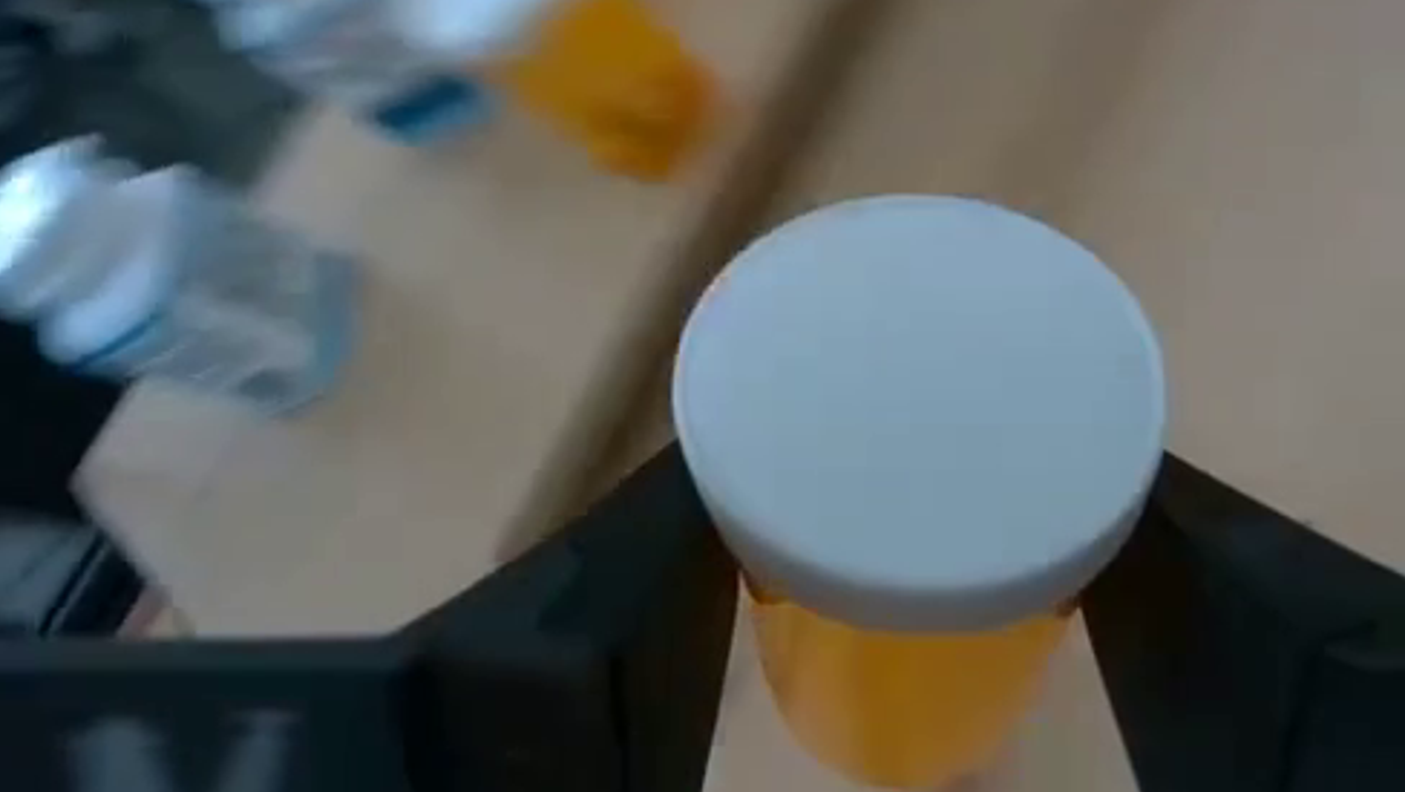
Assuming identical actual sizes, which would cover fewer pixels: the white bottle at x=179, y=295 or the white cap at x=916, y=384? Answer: the white bottle
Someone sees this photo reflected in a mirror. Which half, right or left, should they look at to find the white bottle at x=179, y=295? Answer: right
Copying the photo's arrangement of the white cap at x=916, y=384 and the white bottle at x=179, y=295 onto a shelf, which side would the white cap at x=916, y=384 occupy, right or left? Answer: right
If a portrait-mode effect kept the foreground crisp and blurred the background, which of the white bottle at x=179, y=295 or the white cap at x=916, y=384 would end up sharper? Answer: the white cap
